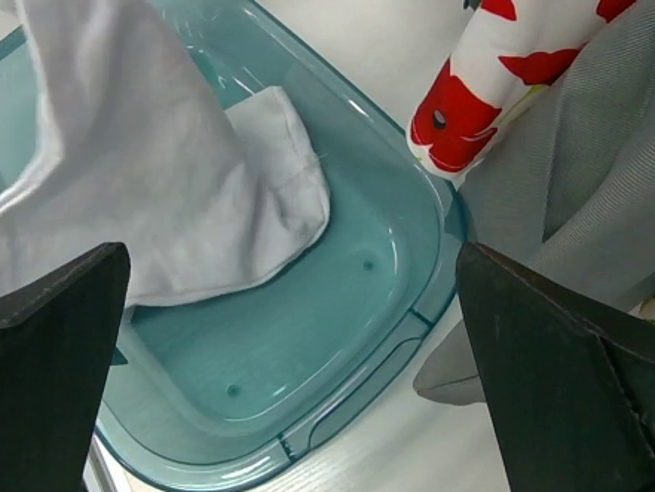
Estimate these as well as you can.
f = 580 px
Does the left half of the photo contain less or more of the teal basket near x=226, y=387 than the right half? More
Counting pixel columns from the left edge, does the cloth near x=213, y=198 come before the middle column? Yes
If you stood beside the camera facing the same way as the lens, which side is the teal basket near x=226, y=387 on, right or left? Left
